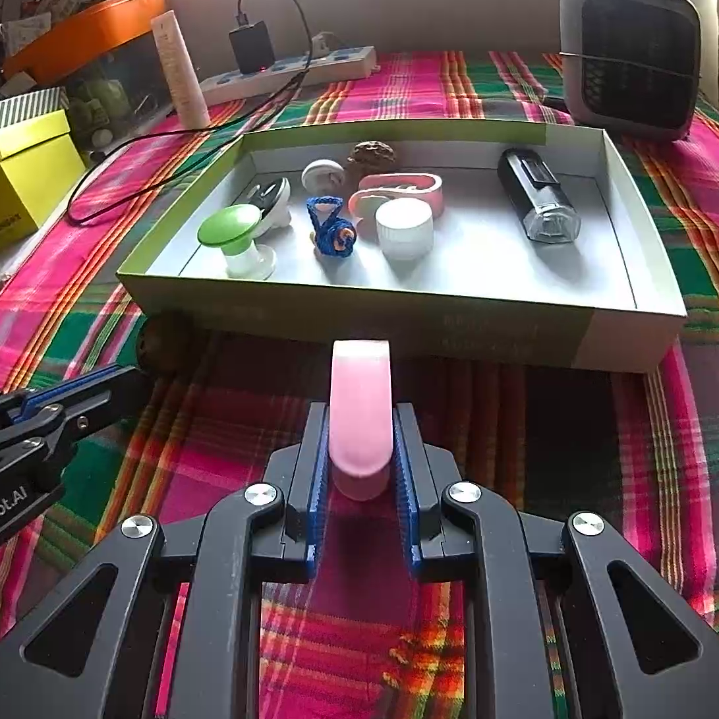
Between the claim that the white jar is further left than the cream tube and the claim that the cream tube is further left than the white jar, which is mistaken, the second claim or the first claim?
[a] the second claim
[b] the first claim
[b] the first claim
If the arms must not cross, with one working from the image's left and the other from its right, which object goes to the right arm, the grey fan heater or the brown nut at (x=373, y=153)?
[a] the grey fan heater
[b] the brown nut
[a] the grey fan heater
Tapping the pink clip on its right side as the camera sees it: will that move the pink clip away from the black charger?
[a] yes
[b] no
[b] no
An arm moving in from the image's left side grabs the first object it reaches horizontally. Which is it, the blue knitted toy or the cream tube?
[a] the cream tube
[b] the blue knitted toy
[a] the cream tube
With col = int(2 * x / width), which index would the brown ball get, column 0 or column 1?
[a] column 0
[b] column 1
[a] column 0
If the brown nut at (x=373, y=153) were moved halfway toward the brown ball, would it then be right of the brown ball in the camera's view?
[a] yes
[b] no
[a] yes
